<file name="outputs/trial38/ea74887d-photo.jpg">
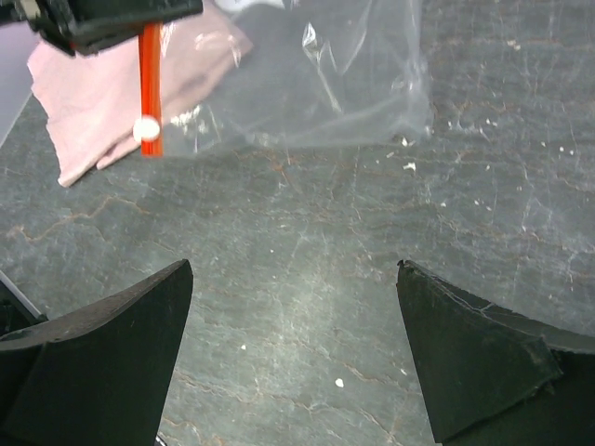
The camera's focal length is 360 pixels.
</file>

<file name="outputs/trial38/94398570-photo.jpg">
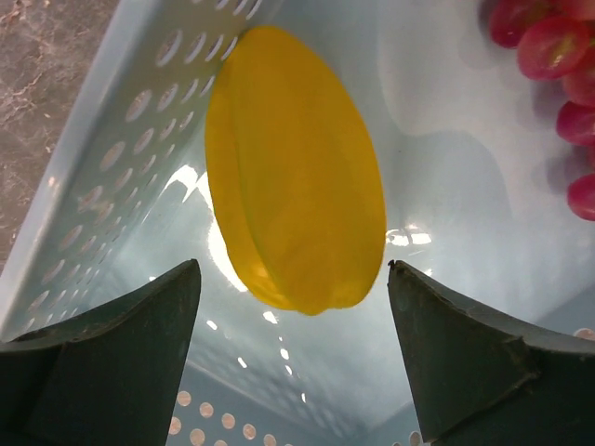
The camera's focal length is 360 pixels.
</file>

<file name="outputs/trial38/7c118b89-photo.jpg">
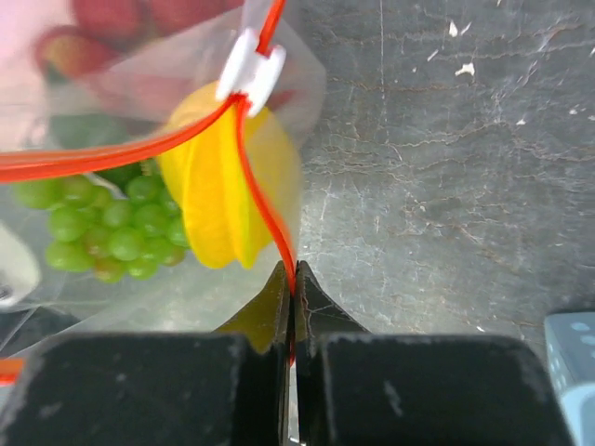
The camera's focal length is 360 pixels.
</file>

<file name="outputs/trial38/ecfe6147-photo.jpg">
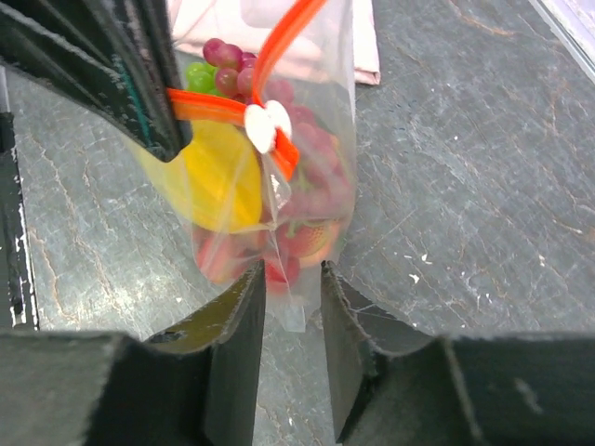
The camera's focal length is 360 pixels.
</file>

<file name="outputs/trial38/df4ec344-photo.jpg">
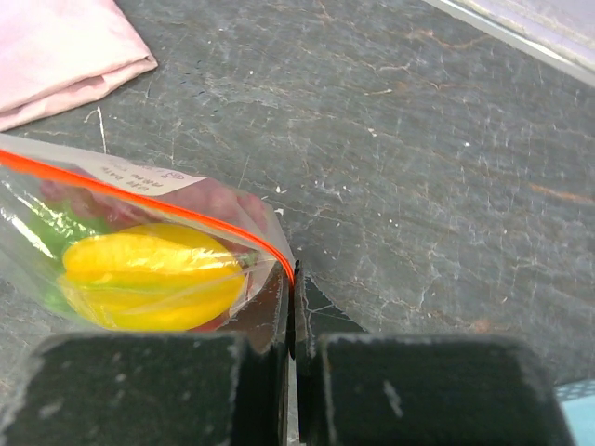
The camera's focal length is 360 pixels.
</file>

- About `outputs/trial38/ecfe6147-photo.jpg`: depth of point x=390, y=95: 17.5 in
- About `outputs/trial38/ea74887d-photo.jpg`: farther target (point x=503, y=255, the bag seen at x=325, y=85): The bag seen at x=325, y=85
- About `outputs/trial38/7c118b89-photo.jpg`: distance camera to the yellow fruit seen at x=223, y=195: 6.8 in
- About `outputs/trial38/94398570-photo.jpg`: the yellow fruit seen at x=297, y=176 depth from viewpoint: 4.7 in
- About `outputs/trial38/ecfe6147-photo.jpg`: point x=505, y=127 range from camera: 17.2 in
